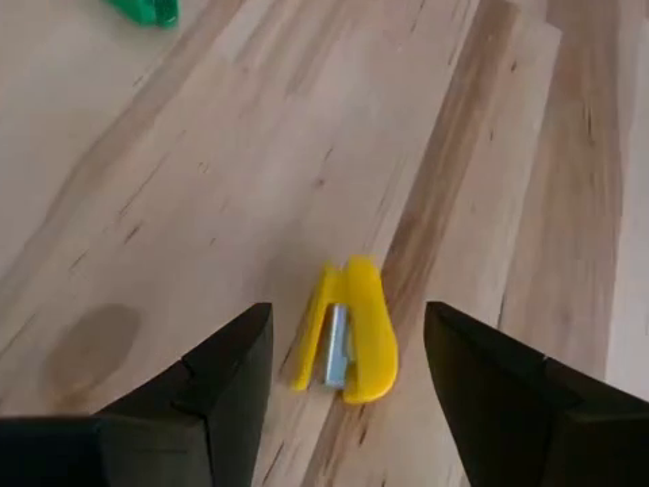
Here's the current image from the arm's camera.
### Compared with the yellow stapler at 349,333, is the spot at pixel 495,33 closer to the camera? Yes or no?
No.

### Report the point-to-point distance between the yellow stapler at 349,333 and the spot at pixel 162,348. I need it in mm.
My estimate is 51 millimeters.

### What is the distance between the camera and the spot at pixel 348,75? I need it in mm.
Roughly 171 millimeters.

### For this image, determine the depth of the spot at pixel 517,225. I need it in mm.
It's about 167 millimeters away.

